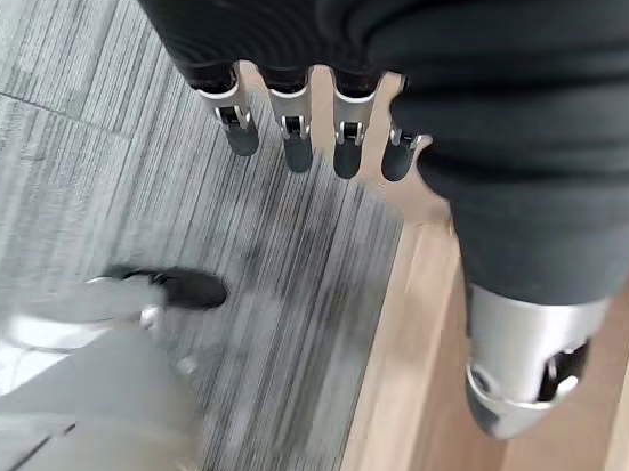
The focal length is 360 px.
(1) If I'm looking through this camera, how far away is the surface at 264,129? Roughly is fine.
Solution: 0.63 m
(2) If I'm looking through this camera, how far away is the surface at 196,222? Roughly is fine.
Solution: 0.59 m
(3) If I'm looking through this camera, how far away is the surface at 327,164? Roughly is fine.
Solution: 0.67 m
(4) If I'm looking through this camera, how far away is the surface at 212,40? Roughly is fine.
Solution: 0.08 m
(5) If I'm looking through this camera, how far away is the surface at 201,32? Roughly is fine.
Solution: 0.08 m
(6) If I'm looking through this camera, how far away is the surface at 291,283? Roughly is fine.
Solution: 0.64 m
